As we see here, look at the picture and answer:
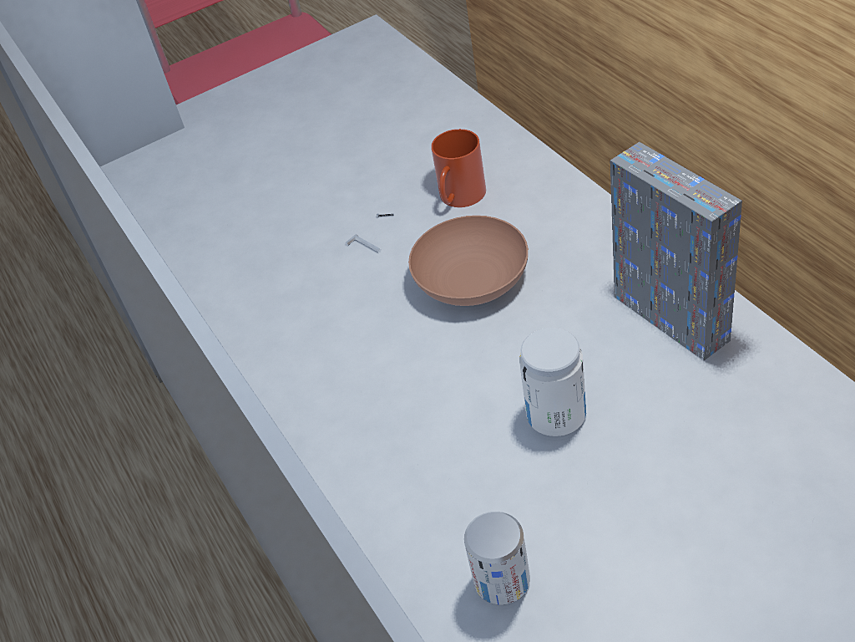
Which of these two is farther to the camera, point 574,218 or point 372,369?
point 574,218

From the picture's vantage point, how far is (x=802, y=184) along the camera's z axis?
1.795 meters

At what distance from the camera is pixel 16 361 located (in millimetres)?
2724

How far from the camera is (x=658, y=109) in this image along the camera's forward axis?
2.062 m

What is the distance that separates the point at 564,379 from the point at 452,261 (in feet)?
1.436

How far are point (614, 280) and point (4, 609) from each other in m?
1.456

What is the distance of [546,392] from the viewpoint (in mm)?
1455

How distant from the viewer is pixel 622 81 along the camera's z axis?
2.126 m

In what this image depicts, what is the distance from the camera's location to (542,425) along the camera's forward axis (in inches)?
59.58

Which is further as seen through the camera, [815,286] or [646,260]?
[815,286]

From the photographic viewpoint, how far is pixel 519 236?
175.9cm

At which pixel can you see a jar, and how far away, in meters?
[553, 381], 1.437 meters

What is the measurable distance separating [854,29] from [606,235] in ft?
1.634

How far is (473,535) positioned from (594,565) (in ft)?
0.598

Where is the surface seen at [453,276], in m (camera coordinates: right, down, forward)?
(0.044, -0.075, 1.786)

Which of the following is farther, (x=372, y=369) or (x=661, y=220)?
(x=372, y=369)

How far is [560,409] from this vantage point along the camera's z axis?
1.479 m

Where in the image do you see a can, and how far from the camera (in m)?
[498,557], 1.282 m

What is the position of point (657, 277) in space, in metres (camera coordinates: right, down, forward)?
(0.340, -0.064, 1.567)
